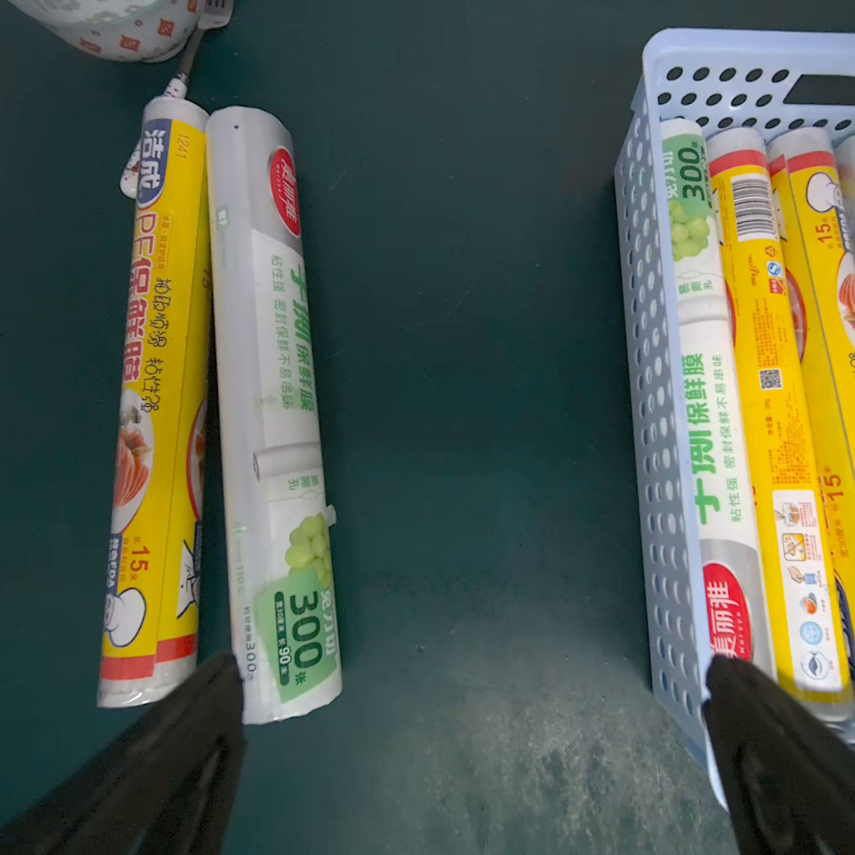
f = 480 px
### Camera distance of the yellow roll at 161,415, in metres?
0.24 metres

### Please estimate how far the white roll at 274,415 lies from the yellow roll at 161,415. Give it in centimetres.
6 centimetres

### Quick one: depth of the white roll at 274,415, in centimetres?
24 centimetres

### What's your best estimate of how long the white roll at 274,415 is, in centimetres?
30 centimetres

